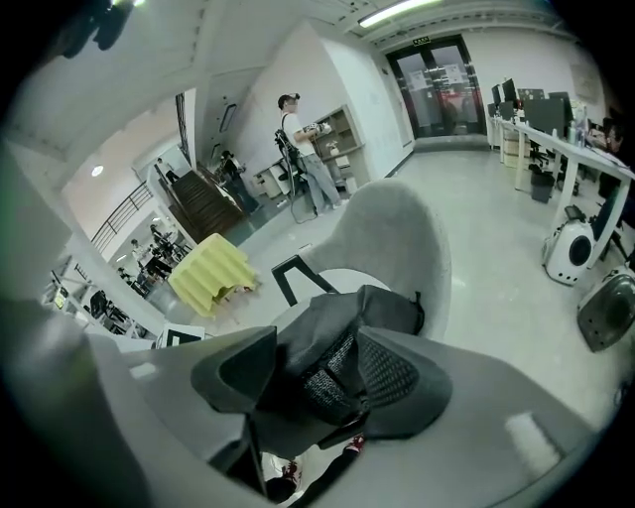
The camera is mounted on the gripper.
Q1. how far apart the surface at (372,200) and the surface at (261,217)
(Unit: feet) Return JSON.
A1. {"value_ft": 9.0}

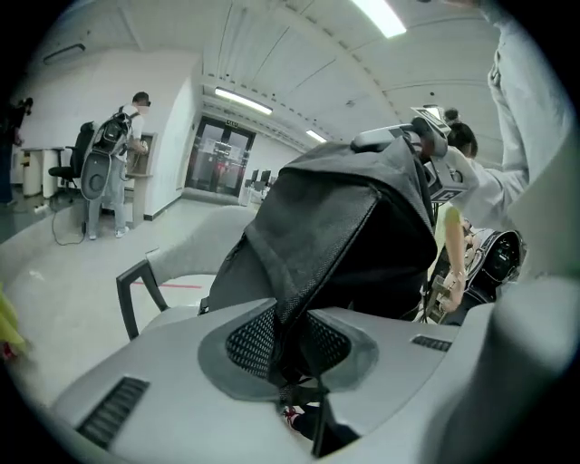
Q2. how far apart the surface at (238,200) and the surface at (236,128)
(Unit: feet) Return JSON.
A2. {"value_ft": 8.1}

